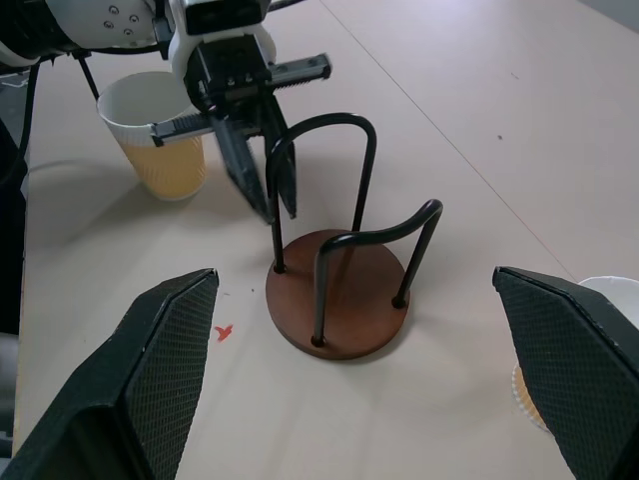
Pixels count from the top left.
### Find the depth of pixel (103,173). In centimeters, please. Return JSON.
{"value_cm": 36.6}

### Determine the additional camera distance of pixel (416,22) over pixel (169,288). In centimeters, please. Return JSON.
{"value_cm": 47.9}

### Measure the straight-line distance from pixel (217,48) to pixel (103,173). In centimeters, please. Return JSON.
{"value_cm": 21.1}

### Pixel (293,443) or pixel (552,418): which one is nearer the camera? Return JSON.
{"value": "pixel (552,418)"}

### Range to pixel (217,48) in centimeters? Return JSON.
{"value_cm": 21.6}

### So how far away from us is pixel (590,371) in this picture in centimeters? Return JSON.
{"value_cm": 6.7}

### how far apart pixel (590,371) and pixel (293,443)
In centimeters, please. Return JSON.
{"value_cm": 20.7}

